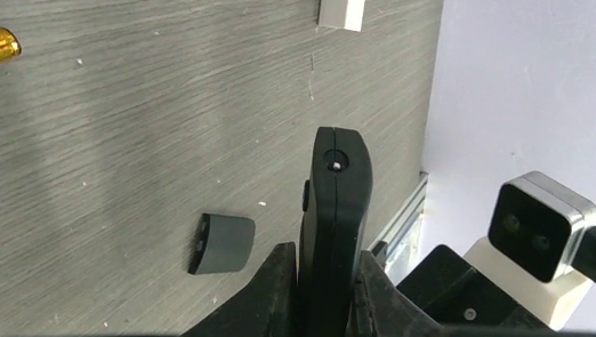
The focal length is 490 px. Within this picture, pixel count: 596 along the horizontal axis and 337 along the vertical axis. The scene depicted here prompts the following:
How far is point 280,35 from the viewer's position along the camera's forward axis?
0.338 meters

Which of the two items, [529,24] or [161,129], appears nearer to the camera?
[161,129]

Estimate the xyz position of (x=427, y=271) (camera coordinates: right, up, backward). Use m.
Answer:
(0.064, -0.051, -0.237)

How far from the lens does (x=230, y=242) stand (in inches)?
12.78

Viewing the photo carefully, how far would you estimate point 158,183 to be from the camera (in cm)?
26.6

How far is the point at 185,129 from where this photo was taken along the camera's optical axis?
27.7 centimetres

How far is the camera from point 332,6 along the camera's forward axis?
0.371 m

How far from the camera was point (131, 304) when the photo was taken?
0.878 feet

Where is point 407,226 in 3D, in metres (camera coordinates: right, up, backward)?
(0.174, -0.093, -0.772)

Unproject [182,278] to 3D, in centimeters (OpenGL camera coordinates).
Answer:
(-7.0, -6.7, -30.3)

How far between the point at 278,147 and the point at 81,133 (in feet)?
0.559

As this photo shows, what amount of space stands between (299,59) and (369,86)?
0.153 meters

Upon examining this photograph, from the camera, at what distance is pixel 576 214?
0.216m

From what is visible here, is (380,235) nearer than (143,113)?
No

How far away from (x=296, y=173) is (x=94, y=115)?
0.203m

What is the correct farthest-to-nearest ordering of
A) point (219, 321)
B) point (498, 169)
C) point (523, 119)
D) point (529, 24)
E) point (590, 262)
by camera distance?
point (498, 169) → point (523, 119) → point (529, 24) → point (590, 262) → point (219, 321)

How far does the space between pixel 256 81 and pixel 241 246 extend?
0.363 feet

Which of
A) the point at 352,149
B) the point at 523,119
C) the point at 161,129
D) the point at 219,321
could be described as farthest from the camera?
the point at 523,119

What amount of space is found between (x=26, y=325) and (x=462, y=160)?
68.6cm

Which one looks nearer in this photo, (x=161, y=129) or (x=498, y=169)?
(x=161, y=129)

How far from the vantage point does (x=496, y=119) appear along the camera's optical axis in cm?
73.0

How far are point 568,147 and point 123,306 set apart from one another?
0.659 meters

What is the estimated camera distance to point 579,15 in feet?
2.069
